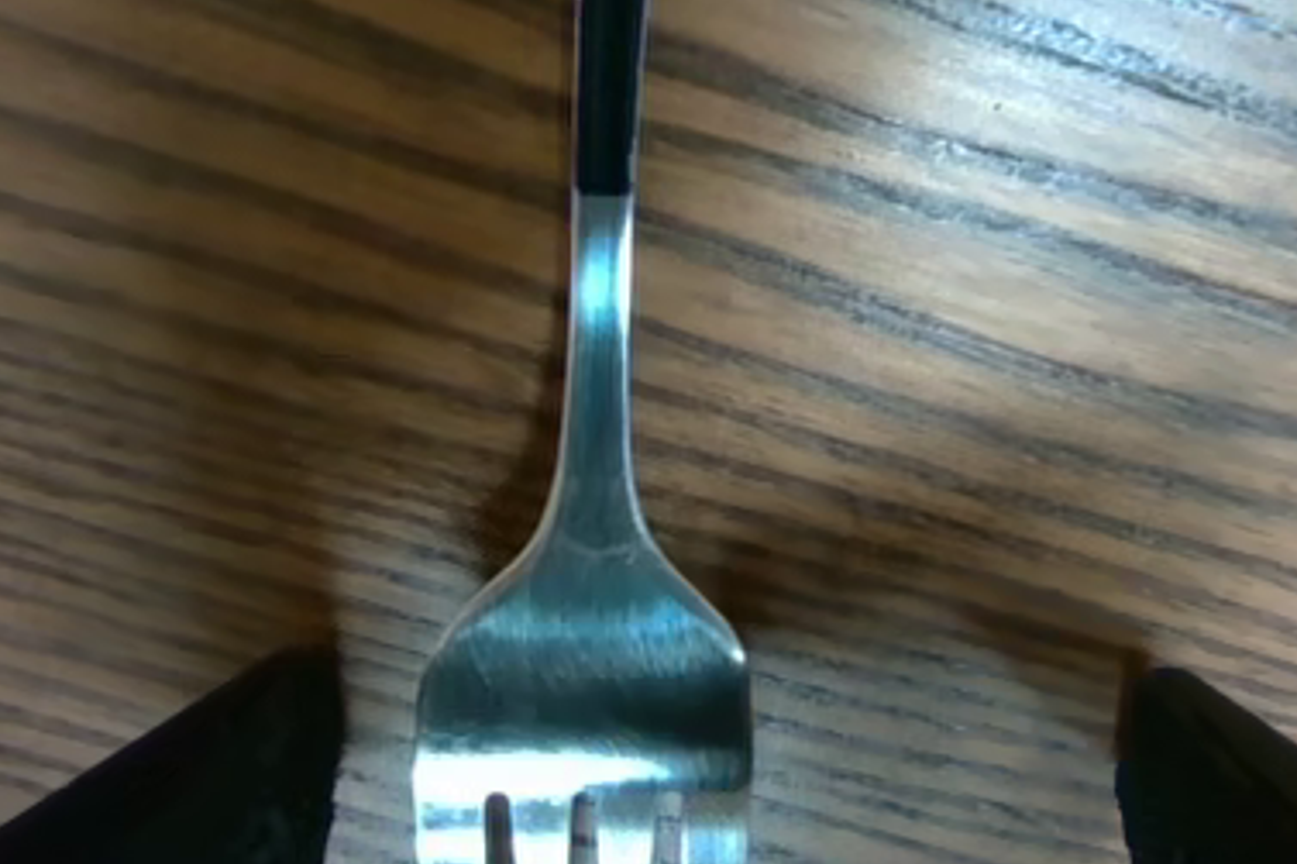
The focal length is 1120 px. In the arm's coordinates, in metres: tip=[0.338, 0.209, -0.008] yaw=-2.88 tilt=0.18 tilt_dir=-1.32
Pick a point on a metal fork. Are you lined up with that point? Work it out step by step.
Metal fork: at (586, 545)
Going straight down, the gripper lands at: (722, 705)
Gap right in the image: about -0.011 m
Gap up in the image: about 0.016 m
Image right, in the arm's axes = (cos(yaw), sin(yaw)) = (cos(-2.88), sin(-2.88)) = (-0.966, -0.259)
Image up, in the arm's axes = (-sin(yaw), cos(yaw)) = (0.259, -0.966)
Move = gap right * image right + gap up * image up = -0.011 * (-0.966, -0.259) + 0.016 * (0.259, -0.966) = (0.015, -0.013) m
Goal = tip + move = (0.338, 0.209) + (0.015, -0.013) = (0.353, 0.196) m
Length of the move = sqrt(0.015^2 + (-0.013)^2) = 0.01985 m
Lined up (within 0.02 m)? 0.01985 < 0.02, so yes
